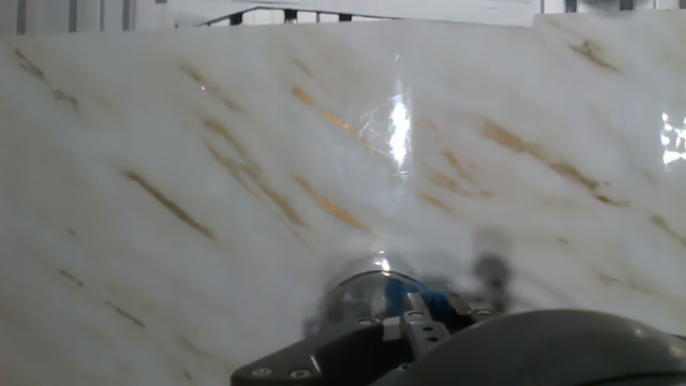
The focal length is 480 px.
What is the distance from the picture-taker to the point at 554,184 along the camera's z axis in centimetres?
39.2

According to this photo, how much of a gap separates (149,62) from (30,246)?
6.86 inches

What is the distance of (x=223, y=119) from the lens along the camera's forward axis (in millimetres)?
390

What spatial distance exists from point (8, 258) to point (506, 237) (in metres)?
0.40

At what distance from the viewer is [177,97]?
1.282 ft

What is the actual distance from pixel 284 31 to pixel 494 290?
10.55 inches

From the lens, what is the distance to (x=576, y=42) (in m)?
0.39

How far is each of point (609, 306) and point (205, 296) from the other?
323mm

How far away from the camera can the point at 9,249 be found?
0.39 meters

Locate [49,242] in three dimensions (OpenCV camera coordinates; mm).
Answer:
(-239, 38, 388)

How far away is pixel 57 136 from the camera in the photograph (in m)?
0.39

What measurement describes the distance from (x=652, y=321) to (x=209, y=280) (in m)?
0.36

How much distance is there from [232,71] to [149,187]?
114mm

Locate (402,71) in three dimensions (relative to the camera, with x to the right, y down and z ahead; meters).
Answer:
(0.043, -0.100, 0.392)

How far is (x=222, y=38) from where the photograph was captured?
392 millimetres

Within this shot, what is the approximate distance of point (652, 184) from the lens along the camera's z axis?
392mm

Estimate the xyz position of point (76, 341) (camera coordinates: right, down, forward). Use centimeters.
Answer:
(-21.7, 11.7, 38.7)

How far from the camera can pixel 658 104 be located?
39.3 centimetres
